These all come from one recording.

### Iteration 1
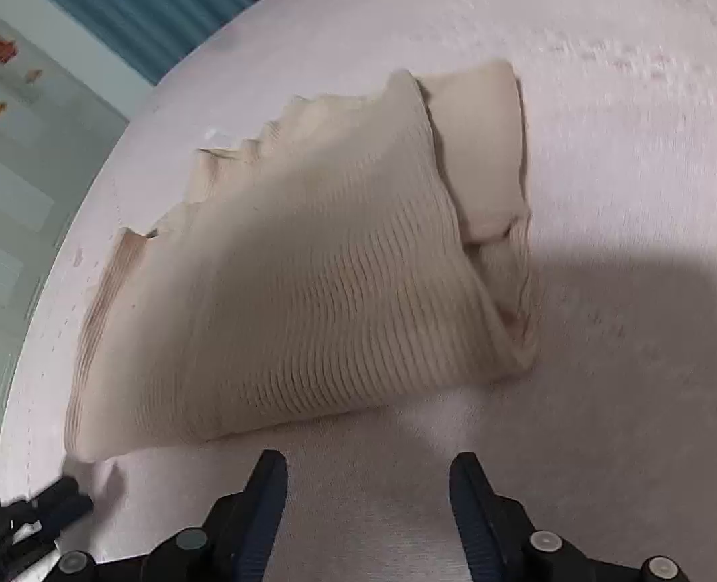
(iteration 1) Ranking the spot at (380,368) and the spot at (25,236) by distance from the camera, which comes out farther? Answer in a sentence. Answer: Of the spot at (380,368) and the spot at (25,236), the one with the larger depth is the spot at (25,236).

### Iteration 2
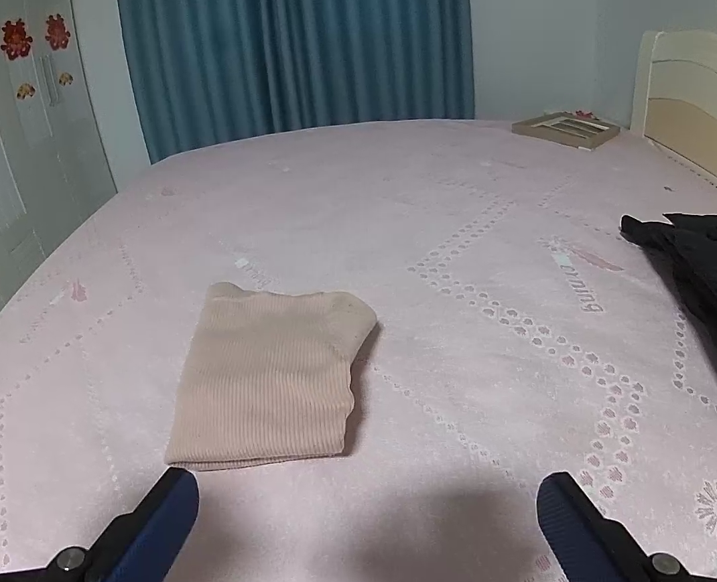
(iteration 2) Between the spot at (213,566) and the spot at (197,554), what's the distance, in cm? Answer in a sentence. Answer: The vector from the spot at (213,566) to the spot at (197,554) has a length of 2.1 centimetres.
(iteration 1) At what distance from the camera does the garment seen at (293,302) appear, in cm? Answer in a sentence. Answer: The z-distance from the camera to the garment seen at (293,302) is 18.8 centimetres.
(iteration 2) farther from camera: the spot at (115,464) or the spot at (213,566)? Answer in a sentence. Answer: Checking the spot at (115,464) against the spot at (213,566), the farther from the camera turns out to be the spot at (115,464).
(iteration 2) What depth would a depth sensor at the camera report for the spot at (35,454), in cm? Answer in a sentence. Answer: In camera coordinates, the spot at (35,454) has a depth of 38.8 centimetres.
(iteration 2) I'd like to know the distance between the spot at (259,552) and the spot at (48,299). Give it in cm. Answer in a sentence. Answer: A straight line from the spot at (259,552) to the spot at (48,299) would be 76.6 centimetres long.
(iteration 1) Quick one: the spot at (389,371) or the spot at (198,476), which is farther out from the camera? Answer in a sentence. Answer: Out of the spot at (198,476) and the spot at (389,371), the one further from the camera is the spot at (198,476).
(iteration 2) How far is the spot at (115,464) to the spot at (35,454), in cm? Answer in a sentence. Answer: The straight-line distance between the spot at (115,464) and the spot at (35,454) is 15.1 centimetres.
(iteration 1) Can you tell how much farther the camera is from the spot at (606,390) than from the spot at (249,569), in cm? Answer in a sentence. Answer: The difference in camera distance, the spot at (606,390) minus the spot at (249,569), is 4.9 centimetres.
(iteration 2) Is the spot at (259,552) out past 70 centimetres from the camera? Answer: nope
